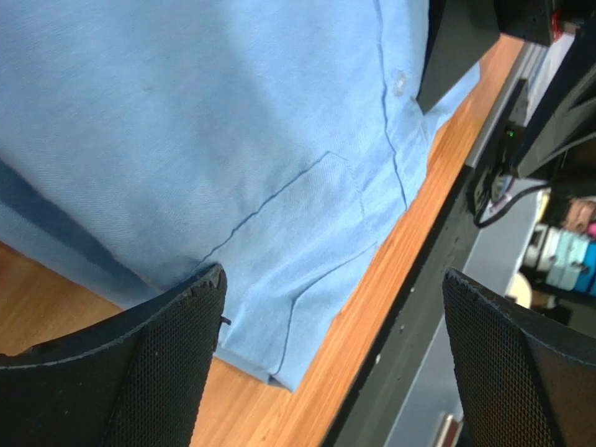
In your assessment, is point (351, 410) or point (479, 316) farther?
point (351, 410)

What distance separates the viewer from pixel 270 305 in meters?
0.187

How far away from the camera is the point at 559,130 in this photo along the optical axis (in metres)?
0.174

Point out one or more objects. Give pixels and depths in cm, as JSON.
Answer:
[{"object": "small button", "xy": [399, 81], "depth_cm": 22.2}]

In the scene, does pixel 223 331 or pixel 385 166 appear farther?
pixel 385 166

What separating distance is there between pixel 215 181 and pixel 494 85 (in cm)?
38.8

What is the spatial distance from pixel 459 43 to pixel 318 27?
0.374ft

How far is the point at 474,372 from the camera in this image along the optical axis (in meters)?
0.110

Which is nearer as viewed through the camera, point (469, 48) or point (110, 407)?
point (110, 407)

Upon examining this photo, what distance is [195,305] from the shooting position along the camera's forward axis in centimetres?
12.1

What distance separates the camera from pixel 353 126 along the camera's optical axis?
0.667 feet

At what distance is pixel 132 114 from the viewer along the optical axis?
0.121 meters

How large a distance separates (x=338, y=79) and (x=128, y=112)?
10.1 centimetres

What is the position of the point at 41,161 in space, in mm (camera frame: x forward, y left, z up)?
(107, 64, 16)

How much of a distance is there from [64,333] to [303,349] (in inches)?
4.57

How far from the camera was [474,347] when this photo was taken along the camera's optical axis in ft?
0.361

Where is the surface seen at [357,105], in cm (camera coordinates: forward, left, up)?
(20.2, -3.0, 6.0)

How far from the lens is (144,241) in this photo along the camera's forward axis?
0.440 feet
